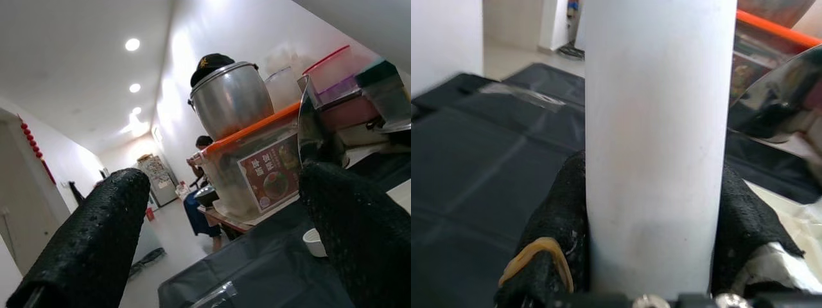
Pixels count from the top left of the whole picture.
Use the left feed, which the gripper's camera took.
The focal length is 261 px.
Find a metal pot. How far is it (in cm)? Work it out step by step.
Location: (231, 96)
Endpoints: (198, 115), (263, 83)
Span in pixels = sqrt((263 - 198)**2 + (115 - 83)**2) = 72 px
True span ~ 29.7 cm
Depth = focal length * true span / span in pixels = 261 * 29.7 / 72 = 107.7 cm
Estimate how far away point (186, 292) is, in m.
0.657
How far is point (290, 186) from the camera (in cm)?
94.0
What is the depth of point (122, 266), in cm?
7.3
